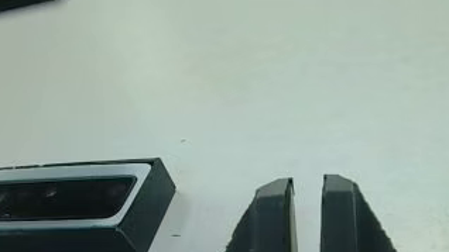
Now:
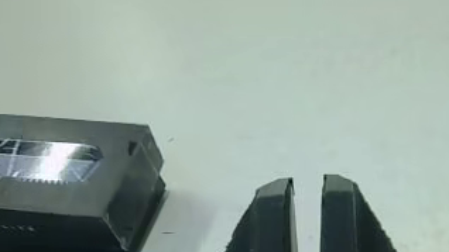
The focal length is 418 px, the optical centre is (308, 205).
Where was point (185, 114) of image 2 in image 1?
[195, 115]
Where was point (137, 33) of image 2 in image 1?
[148, 29]
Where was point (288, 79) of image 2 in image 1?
[300, 82]
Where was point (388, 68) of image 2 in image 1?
[402, 75]
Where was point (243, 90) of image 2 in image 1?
[254, 92]
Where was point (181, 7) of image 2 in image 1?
[193, 4]
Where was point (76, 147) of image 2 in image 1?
moved
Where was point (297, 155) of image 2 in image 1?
[307, 161]
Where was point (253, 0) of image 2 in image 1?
[266, 0]
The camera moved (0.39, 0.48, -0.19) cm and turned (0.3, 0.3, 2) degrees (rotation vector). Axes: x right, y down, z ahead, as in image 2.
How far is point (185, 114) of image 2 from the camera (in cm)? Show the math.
Same point in image 1: (195, 115)
Lens distortion: small
With the camera's turn undone = (195, 115) rotated by (-0.3, -0.3, -2) degrees = (190, 121)
Shift in y = 121 − 114 = 7 px, too small to triangulate
Depth ≈ 27.6 cm
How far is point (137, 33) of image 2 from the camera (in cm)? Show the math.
Same point in image 1: (148, 29)
Lens distortion: small
With the camera's turn undone = (148, 29) rotated by (-0.3, -0.3, -2) degrees = (140, 37)
Shift in y = 37 − 33 = 4 px, too small to triangulate
Depth ≈ 39.6 cm
